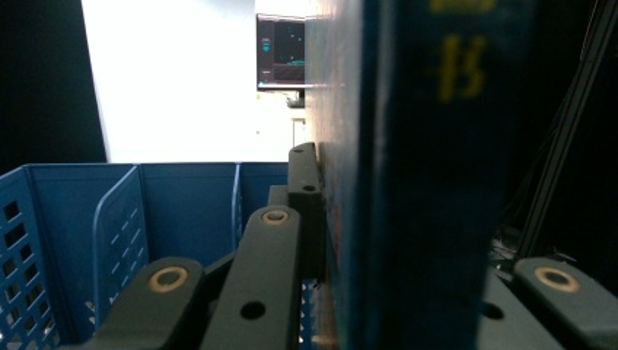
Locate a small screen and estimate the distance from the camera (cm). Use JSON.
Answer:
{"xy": [280, 51], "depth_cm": 160.2}

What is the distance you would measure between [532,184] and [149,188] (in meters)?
1.63

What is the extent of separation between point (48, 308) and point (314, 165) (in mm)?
305

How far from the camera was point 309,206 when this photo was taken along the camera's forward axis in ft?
0.30

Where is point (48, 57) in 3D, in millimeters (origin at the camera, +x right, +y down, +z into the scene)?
(-751, -340, 906)

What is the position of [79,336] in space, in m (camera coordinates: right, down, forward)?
(-0.223, 0.157, 0.305)

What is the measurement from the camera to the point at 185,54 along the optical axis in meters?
1.47

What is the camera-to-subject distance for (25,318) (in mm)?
245

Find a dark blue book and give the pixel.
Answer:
(430, 188)

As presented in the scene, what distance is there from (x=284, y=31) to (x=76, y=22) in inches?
36.02

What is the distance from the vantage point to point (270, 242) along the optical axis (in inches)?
2.76

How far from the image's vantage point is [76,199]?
0.860ft

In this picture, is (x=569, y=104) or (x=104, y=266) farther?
(x=569, y=104)

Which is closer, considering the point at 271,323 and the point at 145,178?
the point at 271,323

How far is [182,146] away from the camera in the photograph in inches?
63.15

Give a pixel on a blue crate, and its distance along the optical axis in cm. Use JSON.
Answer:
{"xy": [79, 241], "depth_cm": 27.5}

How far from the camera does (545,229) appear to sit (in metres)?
1.32

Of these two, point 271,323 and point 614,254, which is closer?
point 271,323

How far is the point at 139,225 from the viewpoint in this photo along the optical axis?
26.1 cm

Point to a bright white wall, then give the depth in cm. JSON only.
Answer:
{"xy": [175, 79], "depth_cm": 149.2}

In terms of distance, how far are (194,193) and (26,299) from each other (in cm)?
15.5
